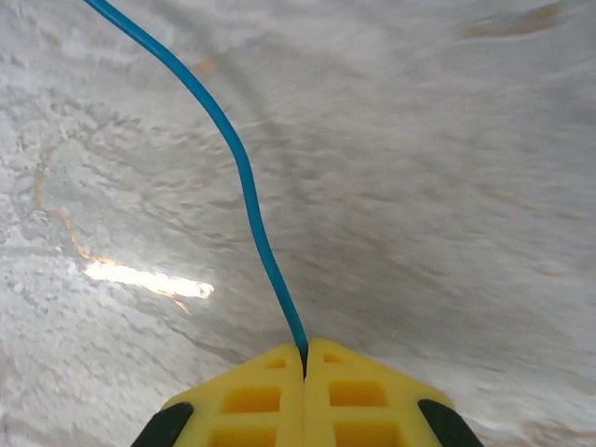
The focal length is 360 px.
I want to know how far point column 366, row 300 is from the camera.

103 millimeters

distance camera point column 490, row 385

108 millimeters

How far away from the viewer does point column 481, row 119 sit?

93 millimeters

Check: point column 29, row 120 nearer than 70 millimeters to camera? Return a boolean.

False

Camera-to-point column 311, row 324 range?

105 millimeters

